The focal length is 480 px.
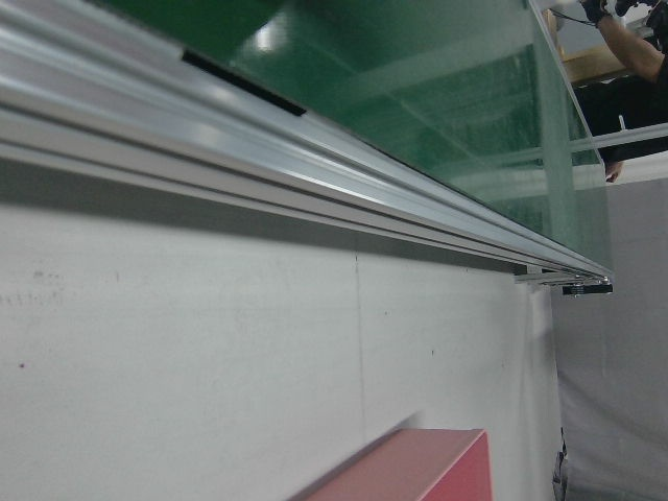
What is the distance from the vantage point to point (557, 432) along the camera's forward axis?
1.440 m

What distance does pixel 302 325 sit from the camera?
18.01 inches

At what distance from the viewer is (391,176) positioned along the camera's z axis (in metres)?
0.195

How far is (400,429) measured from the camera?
1.967 feet

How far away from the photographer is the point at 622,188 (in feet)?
4.736

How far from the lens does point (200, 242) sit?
14.26 inches

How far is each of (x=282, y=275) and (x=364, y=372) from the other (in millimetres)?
177

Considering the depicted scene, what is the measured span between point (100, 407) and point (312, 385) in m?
0.214

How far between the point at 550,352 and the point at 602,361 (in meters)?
0.157

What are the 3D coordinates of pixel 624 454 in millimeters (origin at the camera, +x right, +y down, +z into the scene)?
(842, 596, 1398)

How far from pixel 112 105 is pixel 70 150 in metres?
0.022

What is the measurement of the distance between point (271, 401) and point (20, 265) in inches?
8.95

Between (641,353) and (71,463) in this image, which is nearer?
(71,463)

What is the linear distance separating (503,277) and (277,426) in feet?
2.596

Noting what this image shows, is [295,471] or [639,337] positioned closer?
[295,471]

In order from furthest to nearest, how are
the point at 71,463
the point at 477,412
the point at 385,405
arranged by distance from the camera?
the point at 477,412
the point at 385,405
the point at 71,463

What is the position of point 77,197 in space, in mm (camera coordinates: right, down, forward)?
(-154, -31, 287)

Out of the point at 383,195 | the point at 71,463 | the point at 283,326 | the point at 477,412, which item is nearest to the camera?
the point at 383,195

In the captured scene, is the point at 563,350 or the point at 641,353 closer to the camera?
the point at 641,353

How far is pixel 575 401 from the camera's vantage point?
4.840 ft

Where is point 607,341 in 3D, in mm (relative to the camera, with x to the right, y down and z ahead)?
(810, 272, 1431)

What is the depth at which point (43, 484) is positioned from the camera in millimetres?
256

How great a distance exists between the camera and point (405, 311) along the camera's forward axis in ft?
2.126
